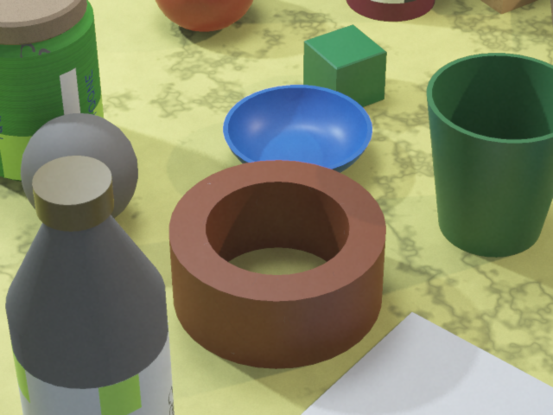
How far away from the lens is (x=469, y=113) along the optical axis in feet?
2.686

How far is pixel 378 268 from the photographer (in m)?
0.741

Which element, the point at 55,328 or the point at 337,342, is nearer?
the point at 55,328

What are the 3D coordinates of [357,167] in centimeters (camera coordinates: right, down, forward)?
(4.9, -2.4, 87.1)

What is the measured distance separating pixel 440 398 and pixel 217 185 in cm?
16.9

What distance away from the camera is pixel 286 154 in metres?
0.874

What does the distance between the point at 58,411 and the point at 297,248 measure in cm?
26.0

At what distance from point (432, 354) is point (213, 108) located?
25.6 cm

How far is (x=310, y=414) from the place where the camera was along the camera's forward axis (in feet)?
2.327

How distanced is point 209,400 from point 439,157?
7.23 inches

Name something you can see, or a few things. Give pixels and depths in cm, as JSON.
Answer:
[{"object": "bowl", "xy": [298, 127], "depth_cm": 89.4}, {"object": "bottle", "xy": [87, 305], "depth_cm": 55.1}]

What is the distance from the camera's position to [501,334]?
75.9 cm

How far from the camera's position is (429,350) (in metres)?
0.743

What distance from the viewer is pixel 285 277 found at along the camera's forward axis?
0.723 m

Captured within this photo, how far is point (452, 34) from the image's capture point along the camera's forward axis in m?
0.986

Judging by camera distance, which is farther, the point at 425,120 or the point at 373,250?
the point at 425,120

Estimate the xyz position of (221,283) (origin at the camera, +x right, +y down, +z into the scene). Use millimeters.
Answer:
(-28, 38, 720)

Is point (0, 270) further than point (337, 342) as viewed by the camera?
Yes
